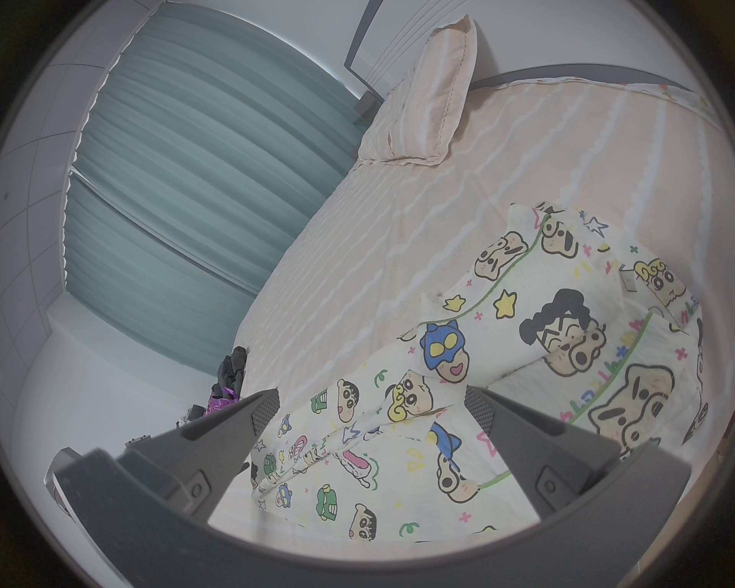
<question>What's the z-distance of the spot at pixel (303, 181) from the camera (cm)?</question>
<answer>129.3 cm</answer>
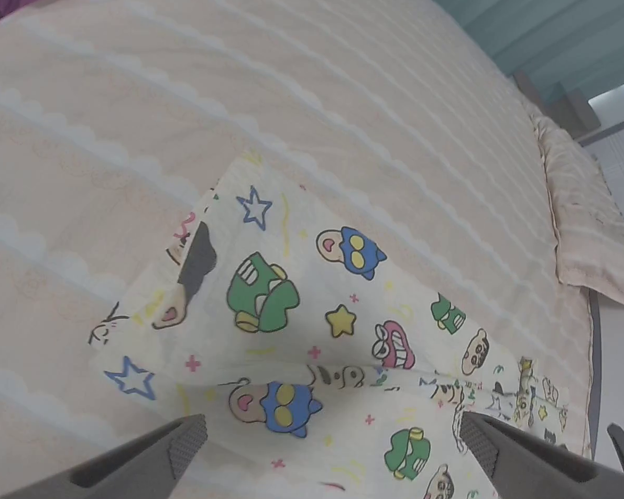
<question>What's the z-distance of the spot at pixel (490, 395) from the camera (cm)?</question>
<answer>20.8 cm</answer>
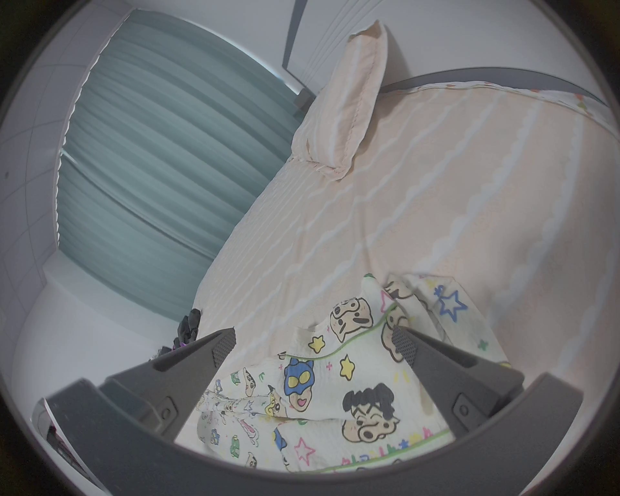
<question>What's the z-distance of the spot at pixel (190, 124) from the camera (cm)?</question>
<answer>97.2 cm</answer>
